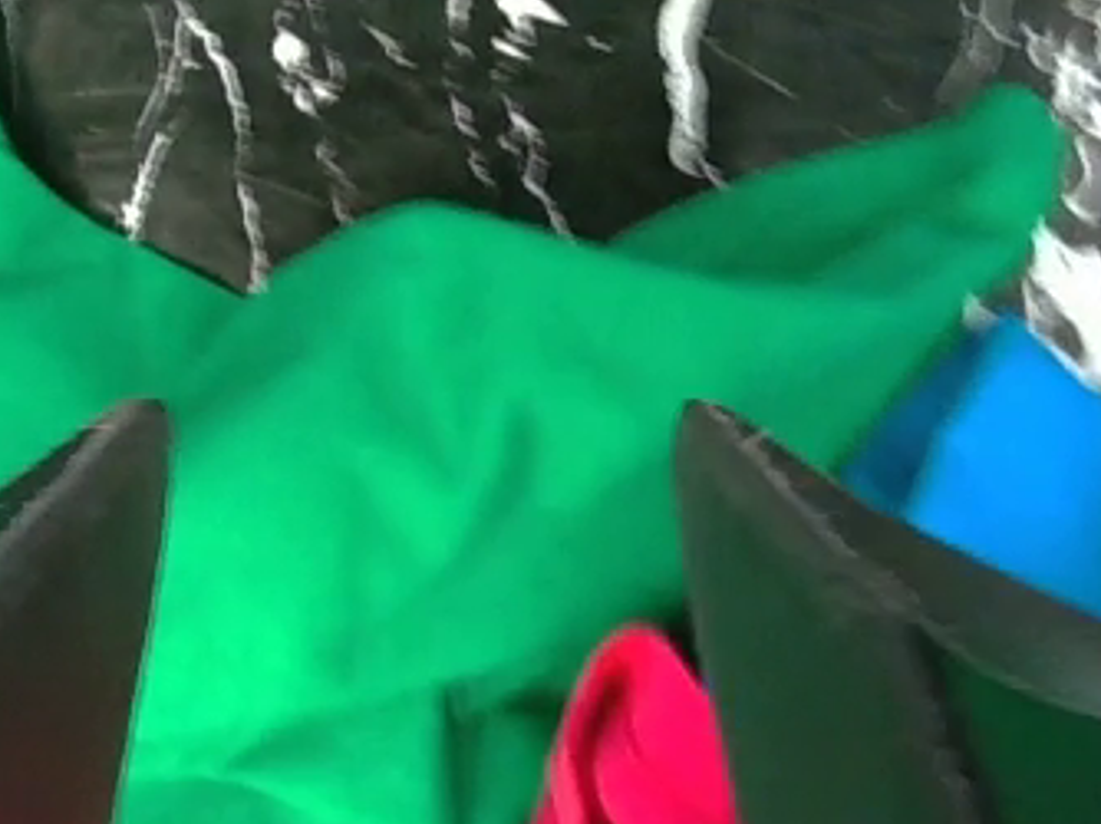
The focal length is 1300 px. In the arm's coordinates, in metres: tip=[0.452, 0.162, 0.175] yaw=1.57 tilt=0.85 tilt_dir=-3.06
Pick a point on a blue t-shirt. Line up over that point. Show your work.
Blue t-shirt: at (1046, 453)
Going straight down, the gripper lands at: (476, 356)
Error right in the picture ≈ 0.116 m
Error up in the picture ≈ -0.023 m
Picture right, in the arm's axes = (cos(yaw), sin(yaw)) = (cos(1.57), sin(1.57)) = (0.001, 1.000)
Picture up, in the arm's axes = (-sin(yaw), cos(yaw)) = (-1.000, 0.001)
Move = error right × picture right + error up × picture up = 0.116 × (0.001, 1.000) + (-0.023) × (-1.000, 0.001) = (0.023, 0.116) m
Goal = tip + move = (0.452, 0.162) + (0.023, 0.116) = (0.475, 0.278) m
Length of the move = √(0.023² + 0.116²) = 0.118 m
Lined up already (within 0.02 m)? 0.118 ≥ 0.02, so no
